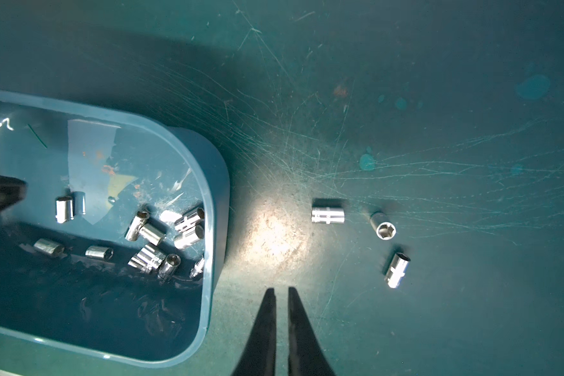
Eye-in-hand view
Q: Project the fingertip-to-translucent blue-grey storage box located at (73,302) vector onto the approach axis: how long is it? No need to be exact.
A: 0.06 m
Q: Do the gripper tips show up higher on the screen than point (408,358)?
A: yes
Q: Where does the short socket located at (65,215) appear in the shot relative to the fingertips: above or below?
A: above
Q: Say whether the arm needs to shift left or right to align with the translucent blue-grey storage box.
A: left
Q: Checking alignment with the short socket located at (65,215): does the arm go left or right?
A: left
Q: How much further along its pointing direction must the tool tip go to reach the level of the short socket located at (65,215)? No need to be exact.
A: 0.10 m
